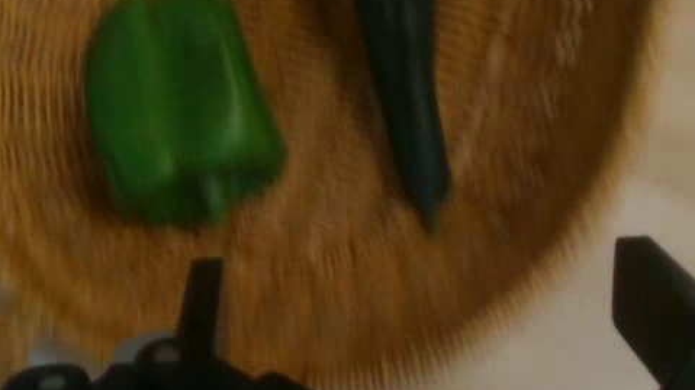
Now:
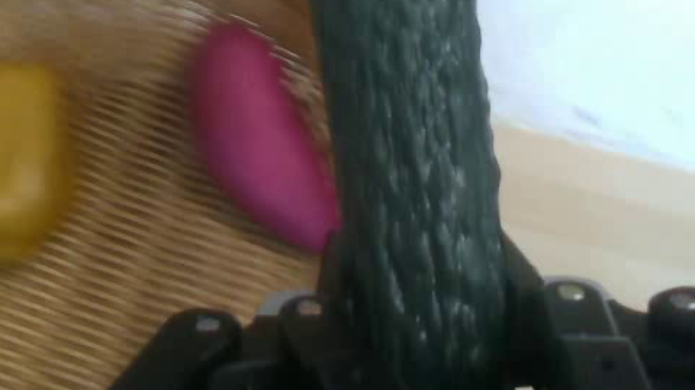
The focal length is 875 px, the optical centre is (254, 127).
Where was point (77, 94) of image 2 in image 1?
out of view
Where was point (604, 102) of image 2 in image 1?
out of view
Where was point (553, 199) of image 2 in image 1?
out of view
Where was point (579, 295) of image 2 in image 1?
out of view
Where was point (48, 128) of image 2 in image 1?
out of view
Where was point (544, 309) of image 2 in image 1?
on the gripper
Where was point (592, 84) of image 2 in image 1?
out of view
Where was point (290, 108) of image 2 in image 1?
out of view
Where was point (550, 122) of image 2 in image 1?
out of view
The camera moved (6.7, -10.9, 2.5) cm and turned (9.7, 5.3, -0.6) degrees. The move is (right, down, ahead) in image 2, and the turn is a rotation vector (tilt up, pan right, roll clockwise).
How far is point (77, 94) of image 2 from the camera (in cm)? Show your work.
Match in image 1: out of view, so can't triangulate
Depth ≈ 40.4 cm
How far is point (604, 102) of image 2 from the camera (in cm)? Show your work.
Match in image 1: out of view, so can't triangulate
Depth ≈ 40.2 cm
